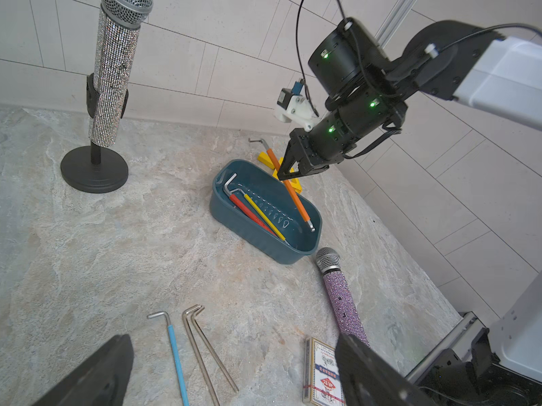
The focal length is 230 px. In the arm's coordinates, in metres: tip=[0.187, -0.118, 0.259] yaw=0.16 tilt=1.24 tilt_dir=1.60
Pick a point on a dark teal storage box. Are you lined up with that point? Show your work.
Dark teal storage box: at (236, 218)
Spot straight below the gripper: (160, 401)
Error right in the image ≈ 0.078 m
Error up in the image ≈ 0.257 m
Image right, in the arm's axes = (cos(yaw), sin(yaw)) = (cos(0.16), sin(0.16)) = (0.987, 0.159)
Image up, in the arm's axes = (-sin(yaw), cos(yaw)) = (-0.159, 0.987)
Move = error right · image right + error up · image up = 0.078 · (0.987, 0.159) + 0.257 · (-0.159, 0.987) = (0.036, 0.266) m
Target = tip + move = (0.187, -0.118) + (0.036, 0.266) = (0.223, 0.148) m
Distance to move = √(0.036² + 0.266²) = 0.268 m
Lined up (within 0.02 m)? 0.268 ≥ 0.02, so no
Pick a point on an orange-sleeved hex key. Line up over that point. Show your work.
Orange-sleeved hex key: at (296, 200)
Spot straight below the gripper: (160, 401)
Error right in the image ≈ 0.203 m
Error up in the image ≈ 0.317 m
Image right, in the arm's axes = (cos(yaw), sin(yaw)) = (cos(0.16), sin(0.16)) = (0.987, 0.159)
Image up, in the arm's axes = (-sin(yaw), cos(yaw)) = (-0.159, 0.987)
Move = error right · image right + error up · image up = 0.203 · (0.987, 0.159) + 0.317 · (-0.159, 0.987) = (0.150, 0.345) m
Target = tip + move = (0.187, -0.118) + (0.150, 0.345) = (0.337, 0.227) m
Distance to move = √(0.150² + 0.345²) = 0.376 m
Lined up before moving (within 0.02 m)? 0.376 ≥ 0.02, so no
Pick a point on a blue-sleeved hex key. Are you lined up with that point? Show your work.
Blue-sleeved hex key: at (175, 354)
Spot straight below the gripper: (160, 401)
Error right in the image ≈ 0.008 m
Error up in the image ≈ 0.045 m
Image right, in the arm's axes = (cos(yaw), sin(yaw)) = (cos(0.16), sin(0.16)) = (0.987, 0.159)
Image up, in the arm's axes = (-sin(yaw), cos(yaw)) = (-0.159, 0.987)
Move = error right · image right + error up · image up = 0.008 · (0.987, 0.159) + 0.045 · (-0.159, 0.987) = (0.001, 0.046) m
Target = tip + move = (0.187, -0.118) + (0.001, 0.046) = (0.188, -0.072) m
Distance to move = √(0.001² + 0.046²) = 0.046 m
Lined up (within 0.02 m)? 0.046 ≥ 0.02, so no
